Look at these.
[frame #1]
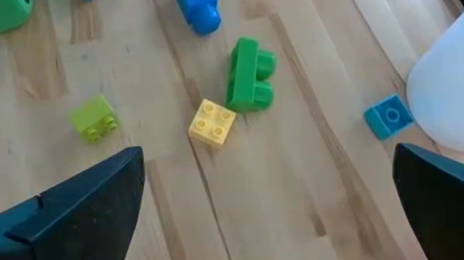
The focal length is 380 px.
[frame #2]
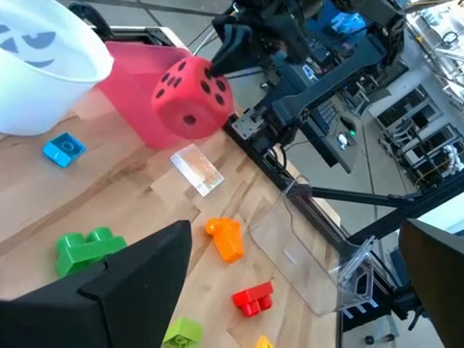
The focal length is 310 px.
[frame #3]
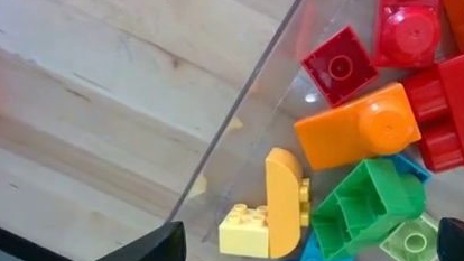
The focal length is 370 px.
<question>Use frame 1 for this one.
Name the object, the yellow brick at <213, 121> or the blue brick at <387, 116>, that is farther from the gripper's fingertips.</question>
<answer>the blue brick</answer>
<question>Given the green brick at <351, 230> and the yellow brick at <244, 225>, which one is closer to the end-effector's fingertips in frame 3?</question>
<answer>the green brick</answer>
